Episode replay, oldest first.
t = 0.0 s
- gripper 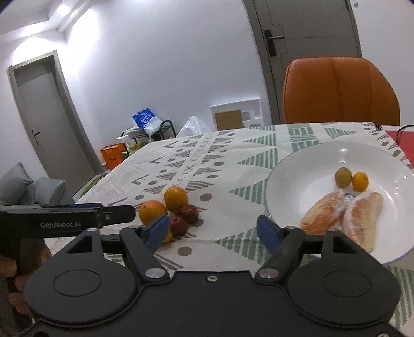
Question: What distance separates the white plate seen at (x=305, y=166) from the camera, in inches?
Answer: Estimated at 9.8 inches.

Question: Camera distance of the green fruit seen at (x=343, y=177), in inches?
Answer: Close to 8.1 inches.

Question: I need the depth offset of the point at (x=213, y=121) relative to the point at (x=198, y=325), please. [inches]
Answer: Around 68.5 inches deeper.

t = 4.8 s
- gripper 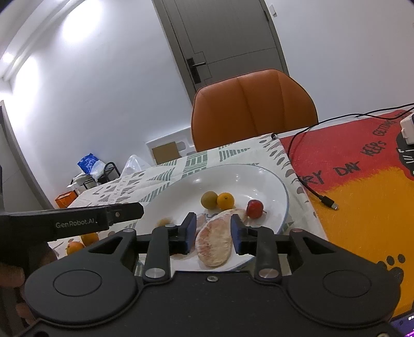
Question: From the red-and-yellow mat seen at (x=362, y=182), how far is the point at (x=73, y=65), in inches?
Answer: About 90.7 inches.

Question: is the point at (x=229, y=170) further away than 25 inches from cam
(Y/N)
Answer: N

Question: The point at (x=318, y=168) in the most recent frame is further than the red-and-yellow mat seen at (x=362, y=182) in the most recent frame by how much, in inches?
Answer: Depth difference is 2.7 inches.

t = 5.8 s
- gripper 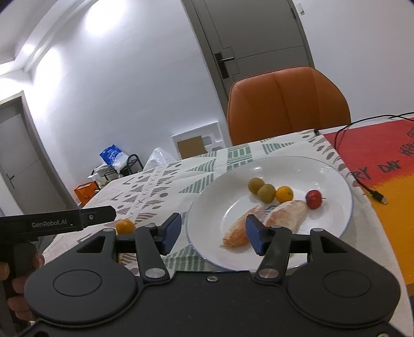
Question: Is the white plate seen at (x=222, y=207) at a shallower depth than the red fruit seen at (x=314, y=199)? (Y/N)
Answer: N

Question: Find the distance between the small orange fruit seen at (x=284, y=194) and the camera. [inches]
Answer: I'd estimate 9.5 inches.

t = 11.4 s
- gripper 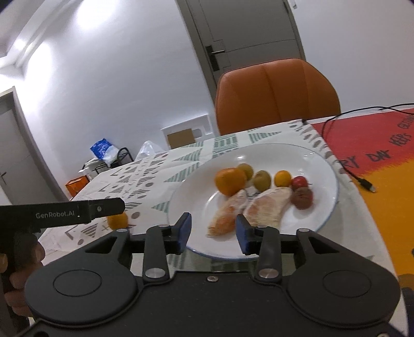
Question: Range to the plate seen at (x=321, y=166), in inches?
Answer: It's about 8.3 inches away.

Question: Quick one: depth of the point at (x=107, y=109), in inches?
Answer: The depth is 67.1 inches.

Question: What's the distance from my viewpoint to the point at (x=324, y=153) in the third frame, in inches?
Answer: 12.1 inches, roughly.

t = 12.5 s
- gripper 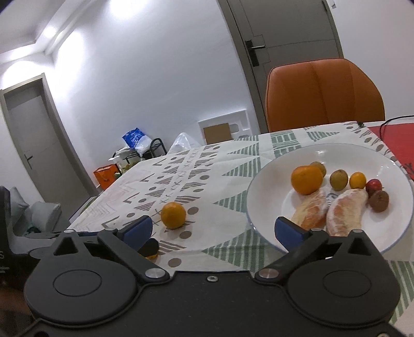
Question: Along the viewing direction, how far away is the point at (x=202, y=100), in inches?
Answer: 65.6 inches or so.

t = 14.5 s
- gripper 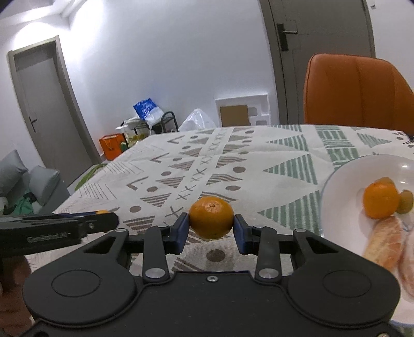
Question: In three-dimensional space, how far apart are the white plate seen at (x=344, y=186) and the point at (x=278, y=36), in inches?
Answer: Around 57.6 inches.

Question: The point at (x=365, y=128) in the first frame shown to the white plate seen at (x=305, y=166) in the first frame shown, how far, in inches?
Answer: It comes to 9.8 inches.

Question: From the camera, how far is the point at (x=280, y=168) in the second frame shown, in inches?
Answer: Estimated at 11.8 inches.

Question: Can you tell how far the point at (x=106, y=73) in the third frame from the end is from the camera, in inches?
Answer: 59.6 inches or so.

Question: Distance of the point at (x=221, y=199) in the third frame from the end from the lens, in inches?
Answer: Close to 10.7 inches.

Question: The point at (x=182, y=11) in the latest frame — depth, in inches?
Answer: The camera is 48.4 inches from the point at (x=182, y=11) in the latest frame.

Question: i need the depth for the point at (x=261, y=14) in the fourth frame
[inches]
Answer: I'd say 45.6 inches.

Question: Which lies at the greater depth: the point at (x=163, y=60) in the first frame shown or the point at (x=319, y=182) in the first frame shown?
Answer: Probably the point at (x=163, y=60) in the first frame shown.

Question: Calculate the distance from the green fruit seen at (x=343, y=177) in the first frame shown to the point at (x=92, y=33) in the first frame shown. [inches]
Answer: Looks like 107.1 inches.

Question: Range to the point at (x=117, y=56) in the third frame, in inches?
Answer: Estimated at 57.9 inches.

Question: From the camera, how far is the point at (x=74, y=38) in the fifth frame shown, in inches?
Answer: About 59.8 inches.

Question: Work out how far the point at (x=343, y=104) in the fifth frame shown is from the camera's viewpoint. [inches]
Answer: It's roughly 22.4 inches from the lens.

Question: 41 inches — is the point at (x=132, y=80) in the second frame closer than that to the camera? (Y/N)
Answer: N

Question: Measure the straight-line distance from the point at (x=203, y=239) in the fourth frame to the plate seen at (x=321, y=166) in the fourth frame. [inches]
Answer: 6.5 inches or so.

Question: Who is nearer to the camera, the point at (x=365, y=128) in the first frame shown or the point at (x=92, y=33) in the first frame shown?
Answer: That's the point at (x=365, y=128) in the first frame shown.

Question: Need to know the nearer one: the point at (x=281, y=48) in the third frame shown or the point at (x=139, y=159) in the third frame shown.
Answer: Should be the point at (x=281, y=48) in the third frame shown.

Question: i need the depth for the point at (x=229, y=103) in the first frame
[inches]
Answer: Roughly 64.1 inches from the viewpoint.

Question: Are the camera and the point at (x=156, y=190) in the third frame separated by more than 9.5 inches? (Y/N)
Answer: Y

